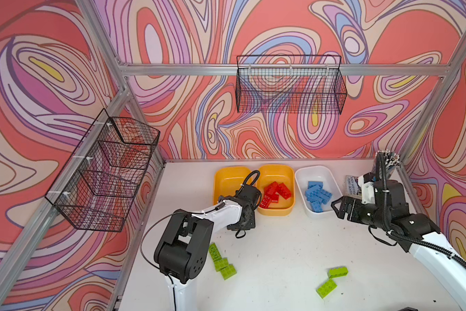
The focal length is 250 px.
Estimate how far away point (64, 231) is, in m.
0.69
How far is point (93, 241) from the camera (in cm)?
80.9
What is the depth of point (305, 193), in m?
1.05
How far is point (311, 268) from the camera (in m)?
0.90
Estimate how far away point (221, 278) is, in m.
0.86
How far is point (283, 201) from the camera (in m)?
1.08
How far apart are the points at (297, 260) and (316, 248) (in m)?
0.09
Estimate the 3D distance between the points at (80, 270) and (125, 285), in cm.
16.0
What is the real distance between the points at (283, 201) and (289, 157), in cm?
30.8
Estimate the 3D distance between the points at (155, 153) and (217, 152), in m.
0.29
